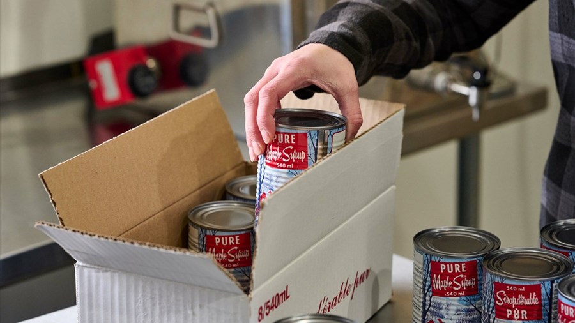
Distance of the metal can rim located at (452, 229) from the lens in metres?
In camera coordinates, the metal can rim located at (452, 229) has a depth of 1.21 m.
Which is closer: the open box flap located at (141, 258), the surface at (483, 9)?
When the open box flap located at (141, 258) and the surface at (483, 9) are compared by distance to the camera, the closer is the open box flap located at (141, 258).
How far is the metal can rim located at (452, 229) to the maple syrup can located at (296, 147) in metres?
The actual distance between the metal can rim located at (452, 229) and the maple syrup can located at (296, 147) is close to 0.19 m.
